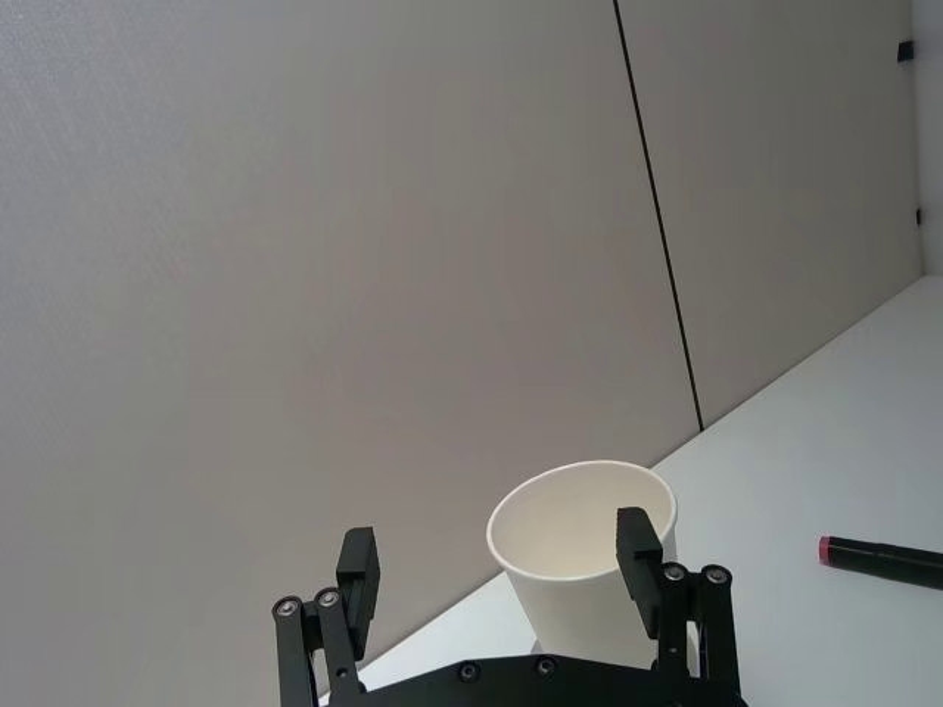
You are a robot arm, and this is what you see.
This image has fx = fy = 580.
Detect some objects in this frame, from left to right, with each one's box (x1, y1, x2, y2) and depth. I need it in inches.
1. white paper cup: [486, 461, 676, 669], 12.3 in
2. black marker: [819, 536, 943, 589], 12.8 in

